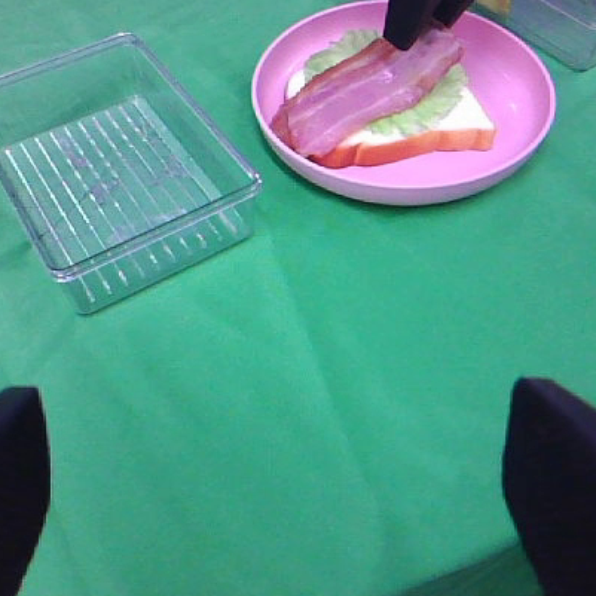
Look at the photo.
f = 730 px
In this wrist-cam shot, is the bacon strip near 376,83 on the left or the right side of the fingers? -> right
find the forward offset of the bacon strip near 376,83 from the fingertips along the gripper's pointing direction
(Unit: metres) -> 0.417
